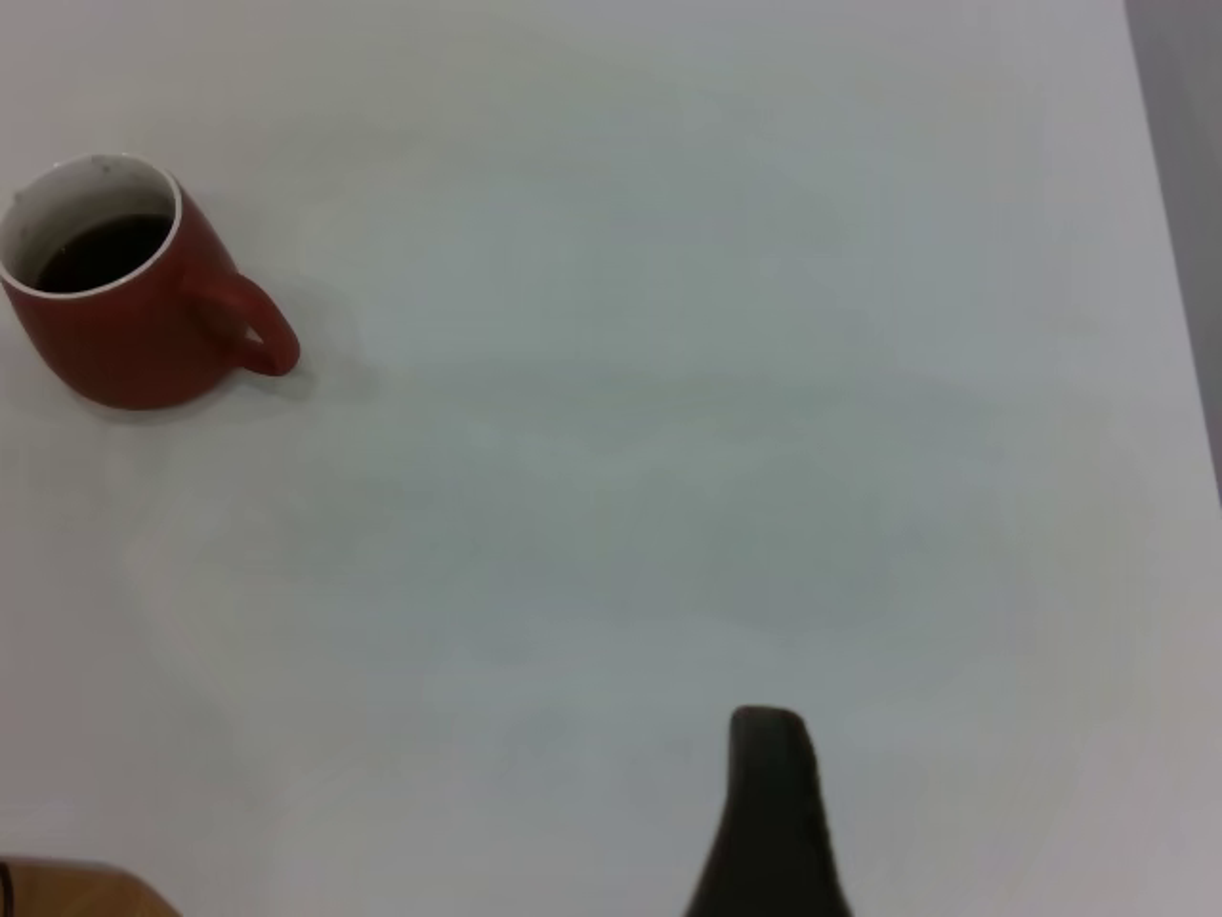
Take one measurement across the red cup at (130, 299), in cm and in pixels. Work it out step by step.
Physical size: about 9.6 cm
Edge pixels: (50, 364), (214, 233)
Apparent size = sqrt((214 - 50)^2 + (364 - 233)^2) = 210 px
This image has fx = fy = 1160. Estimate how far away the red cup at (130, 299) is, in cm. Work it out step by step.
Depth = focal length * physical size / apparent size = 1160 * 9.6 / 210 = 53.0 cm
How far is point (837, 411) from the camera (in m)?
0.56
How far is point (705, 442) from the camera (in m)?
0.55
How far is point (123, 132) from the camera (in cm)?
63.6
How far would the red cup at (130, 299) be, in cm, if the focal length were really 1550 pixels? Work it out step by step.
Depth = focal length * physical size / apparent size = 1550 * 9.6 / 210 = 70.9 cm
